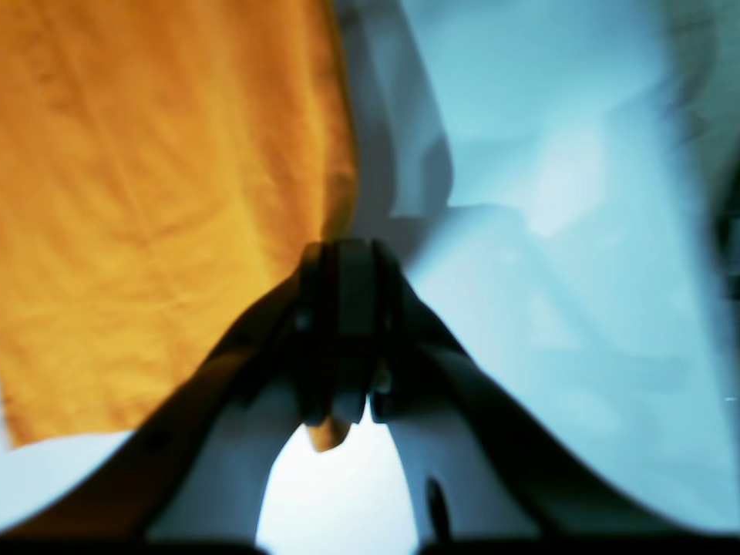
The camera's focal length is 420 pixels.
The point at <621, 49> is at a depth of 151 mm.
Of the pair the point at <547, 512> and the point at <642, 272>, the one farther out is the point at <642, 272>.
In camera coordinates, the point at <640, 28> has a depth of 147 mm.
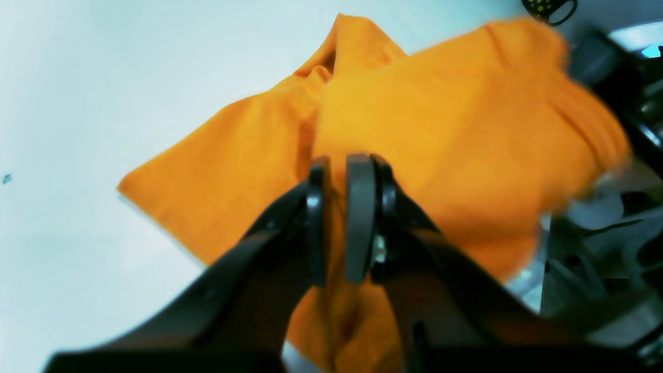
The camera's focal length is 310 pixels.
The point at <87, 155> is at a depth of 140 mm.
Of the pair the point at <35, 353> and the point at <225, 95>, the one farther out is the point at <225, 95>.
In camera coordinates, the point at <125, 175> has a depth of 142 mm.
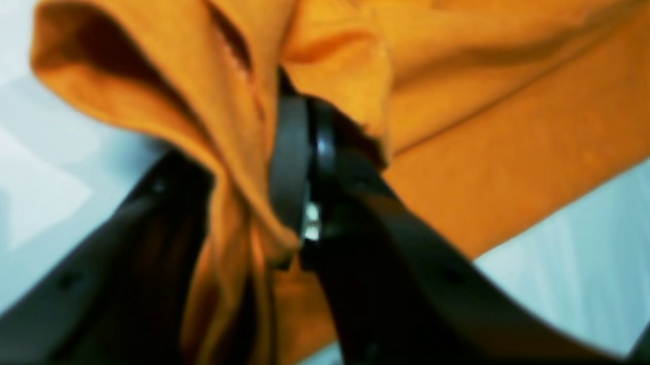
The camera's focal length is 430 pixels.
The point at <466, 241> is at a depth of 190 mm.
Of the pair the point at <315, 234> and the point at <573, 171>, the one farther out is the point at <573, 171>.
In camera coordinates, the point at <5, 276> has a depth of 98 mm.
